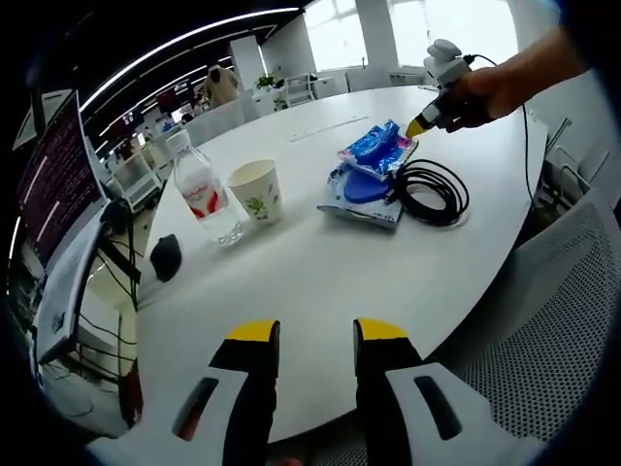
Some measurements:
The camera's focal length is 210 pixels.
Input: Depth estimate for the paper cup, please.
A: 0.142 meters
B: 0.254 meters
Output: B
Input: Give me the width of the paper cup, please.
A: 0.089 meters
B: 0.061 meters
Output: B
